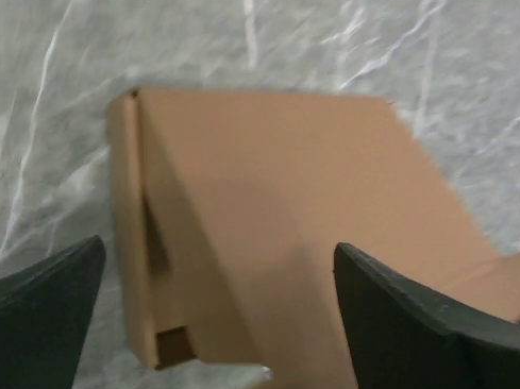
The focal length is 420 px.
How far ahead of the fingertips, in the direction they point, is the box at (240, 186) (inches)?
1.4

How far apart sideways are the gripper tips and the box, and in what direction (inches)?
0.3 right

